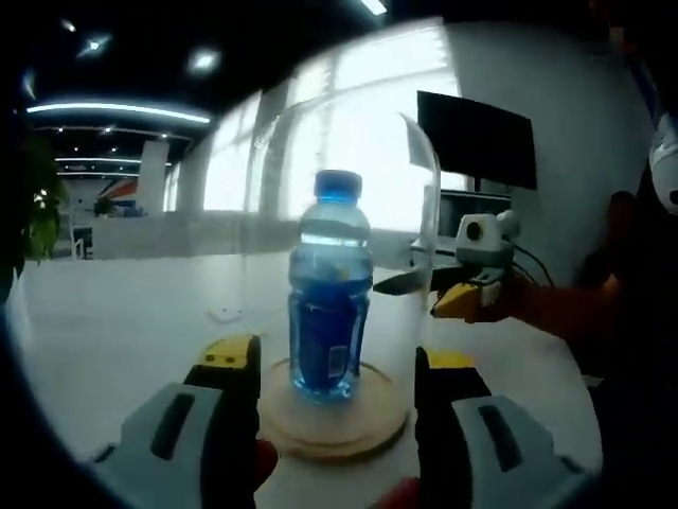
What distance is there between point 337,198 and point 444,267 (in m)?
0.185

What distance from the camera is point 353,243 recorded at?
0.545 ft

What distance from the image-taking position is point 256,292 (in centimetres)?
53.3

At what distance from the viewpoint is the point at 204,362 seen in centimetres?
7.3

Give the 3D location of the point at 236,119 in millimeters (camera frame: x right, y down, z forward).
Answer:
(-1818, -2137, 2986)

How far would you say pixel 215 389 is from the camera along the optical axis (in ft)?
0.191

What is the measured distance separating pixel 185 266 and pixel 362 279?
2.557 ft

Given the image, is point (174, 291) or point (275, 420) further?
point (174, 291)

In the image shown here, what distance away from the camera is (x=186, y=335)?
272 mm

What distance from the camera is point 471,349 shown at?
306 mm

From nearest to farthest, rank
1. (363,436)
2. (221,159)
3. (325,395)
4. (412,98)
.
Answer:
(363,436)
(325,395)
(412,98)
(221,159)

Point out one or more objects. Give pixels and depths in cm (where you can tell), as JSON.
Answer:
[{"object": "blue bottle", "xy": [329, 288], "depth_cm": 16.0}, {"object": "white table", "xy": [117, 330]}, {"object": "clear dome", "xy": [350, 202]}]

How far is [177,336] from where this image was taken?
260 mm

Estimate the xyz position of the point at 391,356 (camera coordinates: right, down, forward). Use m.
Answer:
(0.069, 0.163, 0.300)

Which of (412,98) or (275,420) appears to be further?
(412,98)

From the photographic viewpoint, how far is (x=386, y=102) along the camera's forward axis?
1409 mm

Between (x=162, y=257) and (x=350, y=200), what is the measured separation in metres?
0.963

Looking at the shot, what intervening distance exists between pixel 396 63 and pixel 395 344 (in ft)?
6.324
